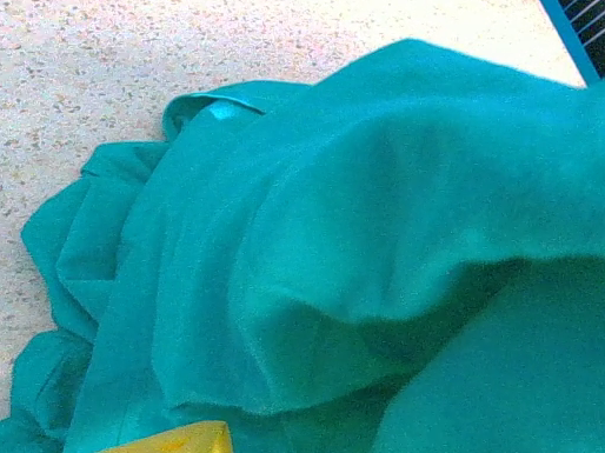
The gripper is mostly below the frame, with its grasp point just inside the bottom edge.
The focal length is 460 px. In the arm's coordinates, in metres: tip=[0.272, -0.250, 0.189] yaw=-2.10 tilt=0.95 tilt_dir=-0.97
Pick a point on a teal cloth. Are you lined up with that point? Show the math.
Teal cloth: at (433, 267)
Going straight down, the gripper lands at: (356, 446)
Gap right in the picture ≈ -0.012 m, ignoring height (the point only appears right of the landing spot because of the viewpoint)
Gap up in the picture ≈ 0.022 m
Picture right, in the arm's axes = (cos(yaw), sin(yaw)) = (cos(-2.10), sin(-2.10)) = (-0.505, -0.863)
Picture up, in the arm's axes = (-sin(yaw), cos(yaw)) = (0.863, -0.505)
Move = gap right × picture right + gap up × picture up = -0.012 × (-0.505, -0.863) + 0.022 × (0.863, -0.505) = (0.025, -0.001) m
New position = tip + move = (0.272, -0.250) + (0.025, -0.001) = (0.297, -0.251) m
Distance to move = √(0.025² + (-0.001)²) = 0.025 m
Lined up (within 0.02 m)? 0.025 ≥ 0.02, so no
